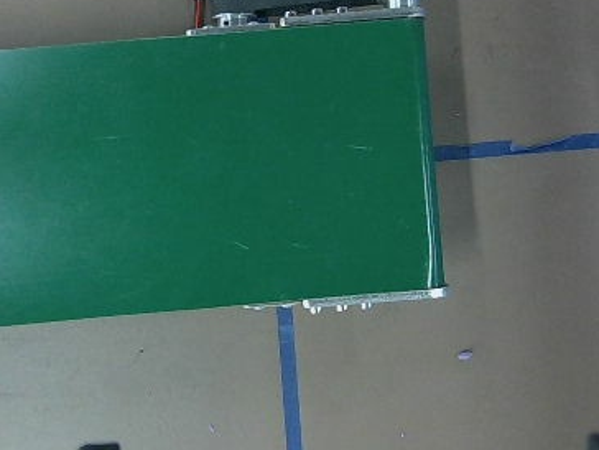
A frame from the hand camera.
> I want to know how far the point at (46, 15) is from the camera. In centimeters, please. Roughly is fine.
About 47 cm.
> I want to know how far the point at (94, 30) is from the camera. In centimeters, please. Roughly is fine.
About 47 cm.
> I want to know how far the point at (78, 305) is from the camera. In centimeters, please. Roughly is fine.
About 41 cm.
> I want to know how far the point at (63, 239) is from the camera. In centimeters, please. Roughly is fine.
About 41 cm.
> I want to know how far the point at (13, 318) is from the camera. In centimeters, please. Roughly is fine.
About 41 cm.
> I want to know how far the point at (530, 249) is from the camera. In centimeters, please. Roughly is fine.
About 49 cm.
